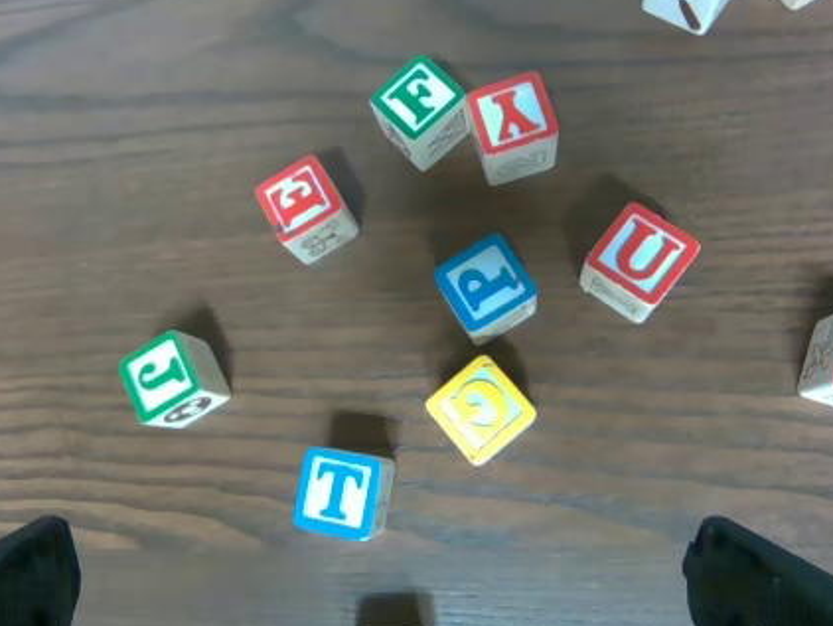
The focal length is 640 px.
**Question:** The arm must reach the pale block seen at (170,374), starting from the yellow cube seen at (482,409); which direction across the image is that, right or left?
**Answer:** left

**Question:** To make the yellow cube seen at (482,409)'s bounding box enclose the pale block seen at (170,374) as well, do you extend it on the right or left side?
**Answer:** left

